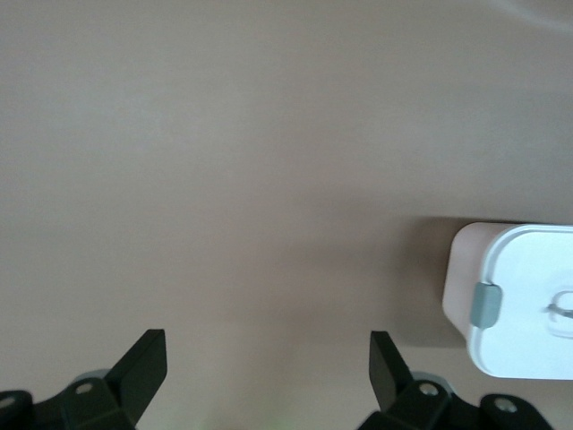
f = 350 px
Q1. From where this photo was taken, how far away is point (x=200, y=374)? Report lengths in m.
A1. I'd estimate 0.653 m.

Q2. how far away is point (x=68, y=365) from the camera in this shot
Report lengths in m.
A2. It's 0.631 m away.

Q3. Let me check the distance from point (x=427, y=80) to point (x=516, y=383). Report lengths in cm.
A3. About 62.8 cm, straight-line.

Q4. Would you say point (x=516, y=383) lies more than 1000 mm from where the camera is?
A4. No.

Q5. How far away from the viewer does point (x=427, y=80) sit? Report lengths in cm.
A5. 58.2 cm, roughly.

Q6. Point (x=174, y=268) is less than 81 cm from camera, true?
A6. Yes.

